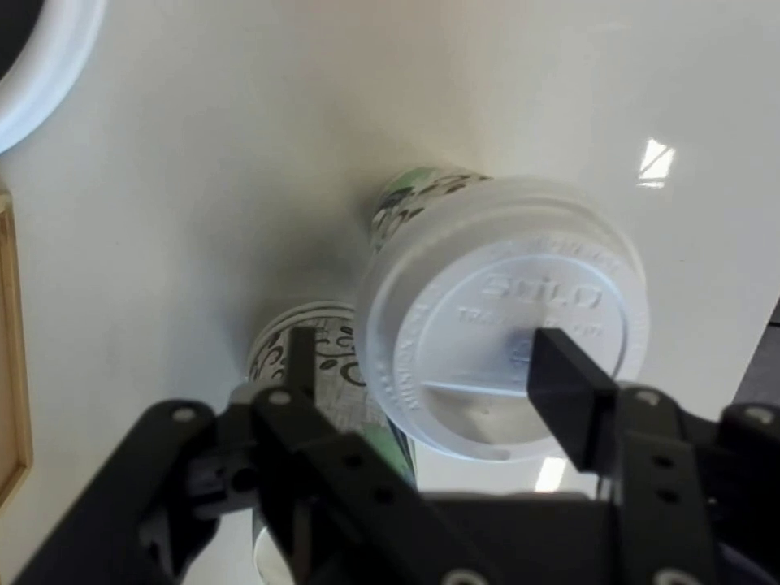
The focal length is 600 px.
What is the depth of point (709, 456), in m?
0.113
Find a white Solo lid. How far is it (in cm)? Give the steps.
Pixel: (508, 262)
Opposite edges: (391, 418), (606, 220)
Size in pixels = √((606 - 391)² + (418 - 220)²) = 292 px
Physical size ≈ 8.3 cm
Depth = focal length · physical size / size in pixels = 600 · 8.3 / 292 = 17.1 cm
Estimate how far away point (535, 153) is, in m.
0.276
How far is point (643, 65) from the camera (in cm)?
26.1
